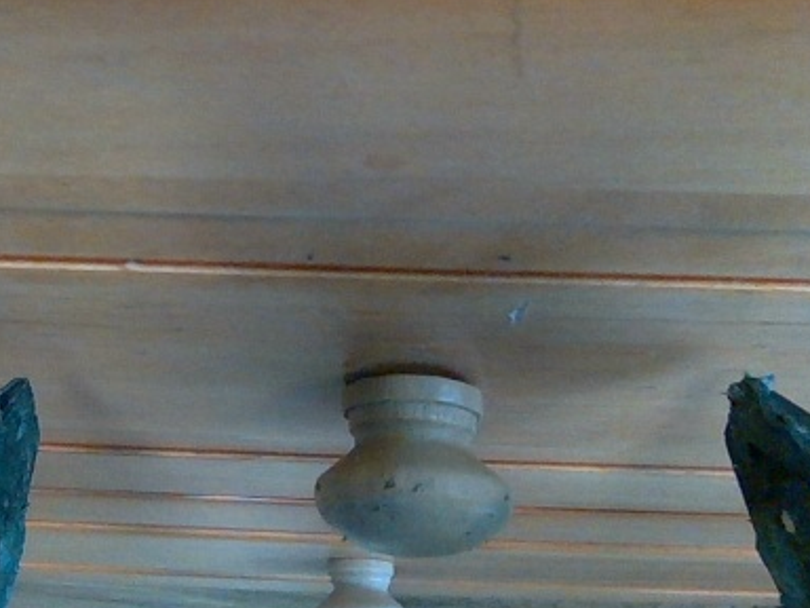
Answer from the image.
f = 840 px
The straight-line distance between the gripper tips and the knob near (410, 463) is 1cm.
